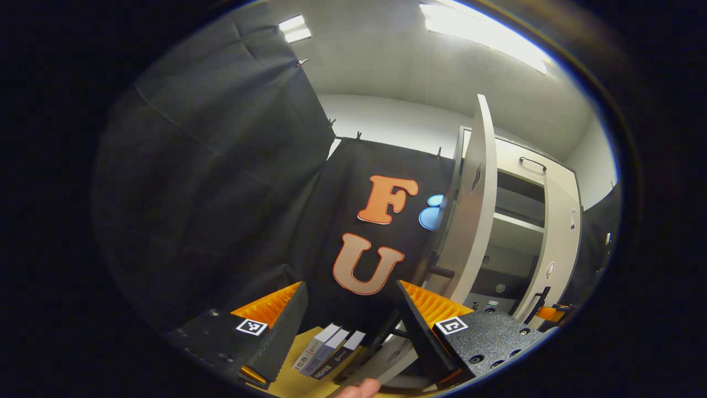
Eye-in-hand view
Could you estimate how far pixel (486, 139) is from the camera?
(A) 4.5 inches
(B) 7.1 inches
(B)
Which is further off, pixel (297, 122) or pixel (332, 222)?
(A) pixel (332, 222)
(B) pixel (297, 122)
(A)
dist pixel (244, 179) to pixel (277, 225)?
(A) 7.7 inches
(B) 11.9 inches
(B)
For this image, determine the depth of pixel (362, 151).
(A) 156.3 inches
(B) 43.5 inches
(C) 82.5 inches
(B)
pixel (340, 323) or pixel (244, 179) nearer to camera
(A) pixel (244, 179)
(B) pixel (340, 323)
(A)
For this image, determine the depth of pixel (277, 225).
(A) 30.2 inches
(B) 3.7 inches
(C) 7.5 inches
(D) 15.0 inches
(A)
